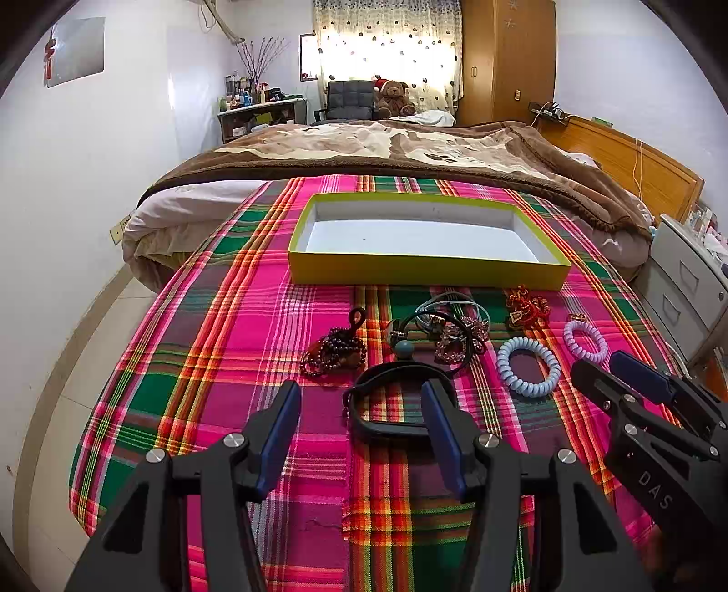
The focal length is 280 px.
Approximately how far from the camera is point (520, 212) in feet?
1.035

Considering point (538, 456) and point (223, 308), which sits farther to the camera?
point (223, 308)

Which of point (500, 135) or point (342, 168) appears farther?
point (500, 135)

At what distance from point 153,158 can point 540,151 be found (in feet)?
7.277

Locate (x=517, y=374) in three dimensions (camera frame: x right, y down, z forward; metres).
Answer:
(0.115, 0.044, 0.178)

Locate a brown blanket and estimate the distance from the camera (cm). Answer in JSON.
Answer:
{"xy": [409, 145], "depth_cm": 103.4}

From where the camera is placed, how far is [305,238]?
291mm

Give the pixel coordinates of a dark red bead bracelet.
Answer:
(334,353)

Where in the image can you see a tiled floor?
(97,364)

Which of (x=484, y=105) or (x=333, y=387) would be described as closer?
(x=333, y=387)

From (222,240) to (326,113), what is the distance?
2457 mm

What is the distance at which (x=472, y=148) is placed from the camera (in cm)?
111.3

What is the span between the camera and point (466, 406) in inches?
6.35

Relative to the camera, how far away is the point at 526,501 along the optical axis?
4.39 inches

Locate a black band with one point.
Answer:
(387, 431)

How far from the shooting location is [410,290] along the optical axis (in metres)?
0.243

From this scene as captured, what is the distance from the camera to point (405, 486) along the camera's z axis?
4.97 inches

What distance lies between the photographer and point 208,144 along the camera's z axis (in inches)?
68.56

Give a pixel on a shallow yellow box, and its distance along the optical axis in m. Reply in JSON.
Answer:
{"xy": [427, 269], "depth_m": 0.231}

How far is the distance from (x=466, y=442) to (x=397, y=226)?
0.949 feet

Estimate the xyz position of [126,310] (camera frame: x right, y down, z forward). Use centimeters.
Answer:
(-107.7, -1.5, 96.1)

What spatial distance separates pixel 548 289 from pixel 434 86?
2730 millimetres
